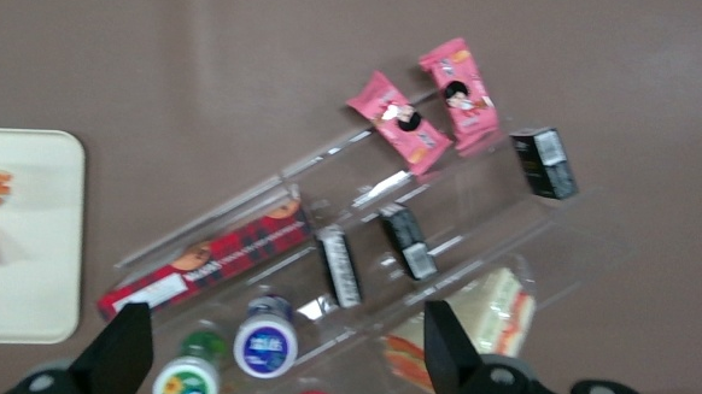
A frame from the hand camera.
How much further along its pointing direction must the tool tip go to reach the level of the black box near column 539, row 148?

That'd be 32.0 centimeters.

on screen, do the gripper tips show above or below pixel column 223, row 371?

The gripper tips appear above pixel column 223, row 371 in the picture.

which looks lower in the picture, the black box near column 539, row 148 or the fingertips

The fingertips are lower in the picture.

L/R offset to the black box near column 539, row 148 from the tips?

My estimate is 23.0 centimeters right.

